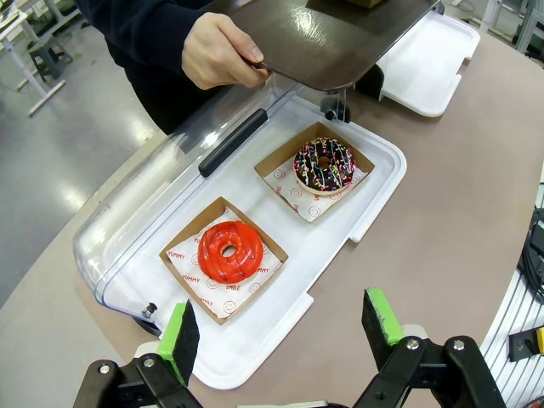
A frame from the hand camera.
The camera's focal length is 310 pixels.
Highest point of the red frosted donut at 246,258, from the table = 44 mm
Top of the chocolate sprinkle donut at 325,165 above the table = 45 mm
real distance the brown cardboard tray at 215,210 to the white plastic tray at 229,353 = 208 mm
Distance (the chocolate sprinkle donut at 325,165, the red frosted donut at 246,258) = 180 mm
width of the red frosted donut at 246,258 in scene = 89 mm
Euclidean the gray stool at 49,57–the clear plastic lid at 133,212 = 2995 mm
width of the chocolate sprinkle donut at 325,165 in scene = 92 mm
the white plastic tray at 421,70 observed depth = 574 mm
